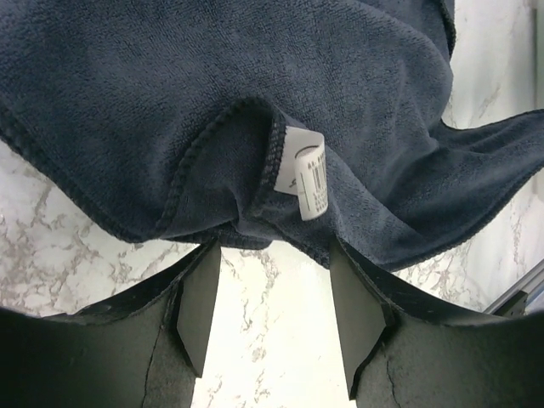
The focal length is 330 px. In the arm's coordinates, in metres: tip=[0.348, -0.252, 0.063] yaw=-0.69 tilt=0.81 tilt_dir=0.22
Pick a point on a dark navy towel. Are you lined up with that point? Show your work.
Dark navy towel: at (154, 106)
Going straight down, the gripper lands at: (265, 241)
Gap right in the picture ≈ -0.041 m
Gap up in the picture ≈ 0.061 m
Picture right, in the arm's axes = (cos(yaw), sin(yaw)) = (cos(-0.69), sin(-0.69)) = (0.771, -0.637)
Picture up, in the arm's axes = (-sin(yaw), cos(yaw)) = (0.637, 0.771)
Move = gap right * picture right + gap up * picture up = -0.041 * (0.771, -0.637) + 0.061 * (0.637, 0.771) = (0.007, 0.073) m
Goal = tip + move = (0.348, -0.252) + (0.007, 0.073) = (0.355, -0.179) m
Distance to move = sqrt(0.007^2 + 0.073^2) = 0.073 m
Lined up (within 0.02 m)? 0.073 >= 0.02, so no
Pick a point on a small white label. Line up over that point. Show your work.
Small white label: at (303, 169)
Going straight down, the gripper lands at: (265, 241)
Gap right in the picture ≈ -0.007 m (measured parallel to the ground, though from here the point appears right of the landing spot)
Gap up in the picture ≈ 0.040 m
Picture right, in the arm's axes = (cos(yaw), sin(yaw)) = (cos(-0.69), sin(-0.69)) = (0.771, -0.637)
Picture up, in the arm's axes = (-sin(yaw), cos(yaw)) = (0.637, 0.771)
Move = gap right * picture right + gap up * picture up = -0.007 * (0.771, -0.637) + 0.040 * (0.637, 0.771) = (0.020, 0.035) m
Goal = tip + move = (0.348, -0.252) + (0.020, 0.035) = (0.368, -0.217) m
Distance to move = sqrt(0.020^2 + 0.035^2) = 0.040 m
Lined up before moving (within 0.02 m)? 0.040 >= 0.02, so no
